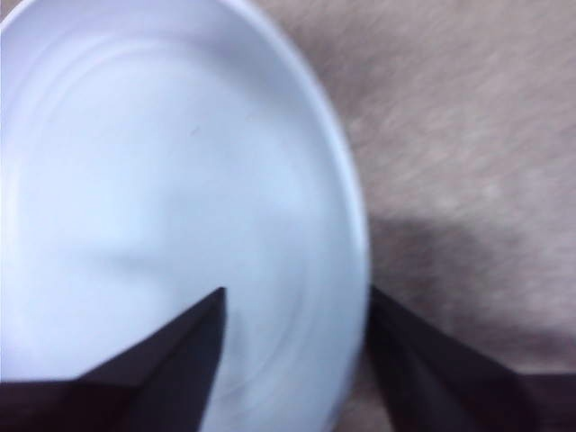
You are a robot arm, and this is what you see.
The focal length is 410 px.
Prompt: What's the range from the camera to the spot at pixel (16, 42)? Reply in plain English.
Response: It's roughly 154 mm from the lens.

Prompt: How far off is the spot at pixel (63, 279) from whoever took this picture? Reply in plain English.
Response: It's about 152 mm away.

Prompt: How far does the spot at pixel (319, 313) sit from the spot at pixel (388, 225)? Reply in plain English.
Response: About 37 mm apart.

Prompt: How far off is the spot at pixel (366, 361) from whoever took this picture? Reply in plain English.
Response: I'd say 134 mm.

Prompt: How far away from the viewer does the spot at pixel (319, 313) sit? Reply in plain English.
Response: The camera is 121 mm from the spot at pixel (319, 313).

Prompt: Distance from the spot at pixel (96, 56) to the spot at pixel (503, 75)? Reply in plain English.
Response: Best guess: 142 mm.

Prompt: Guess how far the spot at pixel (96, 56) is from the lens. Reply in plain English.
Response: Estimated at 157 mm.

